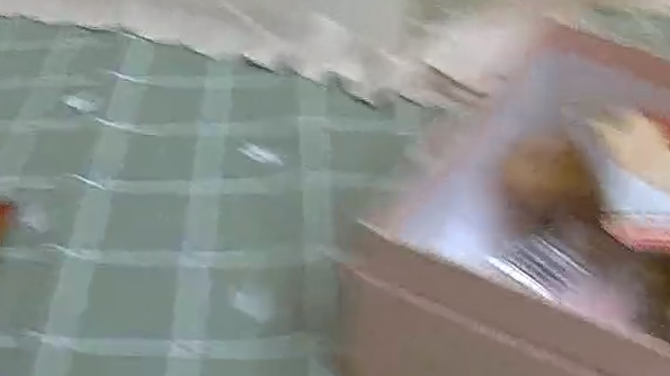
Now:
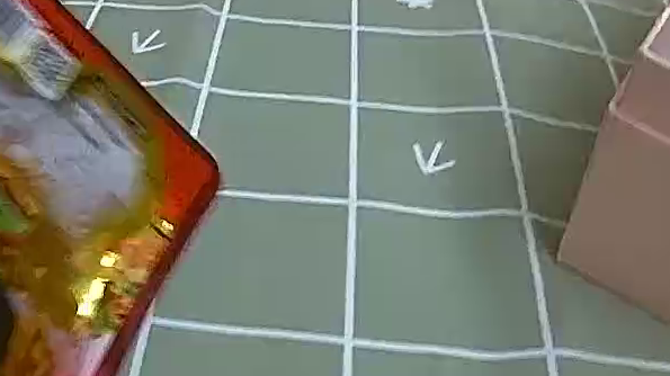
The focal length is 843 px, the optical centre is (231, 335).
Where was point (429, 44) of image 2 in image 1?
[266, 194]
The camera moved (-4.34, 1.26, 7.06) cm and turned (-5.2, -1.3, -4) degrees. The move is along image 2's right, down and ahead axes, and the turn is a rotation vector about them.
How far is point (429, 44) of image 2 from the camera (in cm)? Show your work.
Same point in image 1: (266, 194)
Lens distortion: too large to triangulate
Estimated depth: about 28.4 cm
